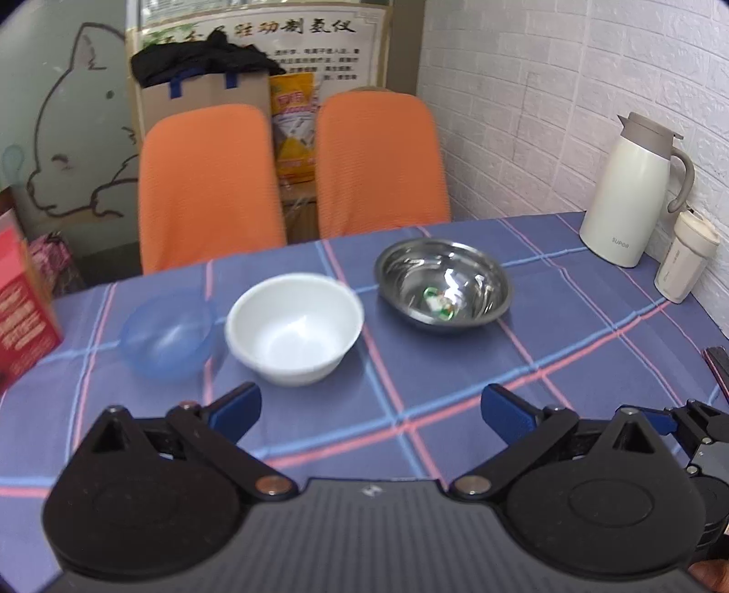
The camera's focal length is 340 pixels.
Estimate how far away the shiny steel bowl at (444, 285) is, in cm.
33.8
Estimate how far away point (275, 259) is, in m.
0.41
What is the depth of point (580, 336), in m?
0.34
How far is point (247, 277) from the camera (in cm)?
37.8
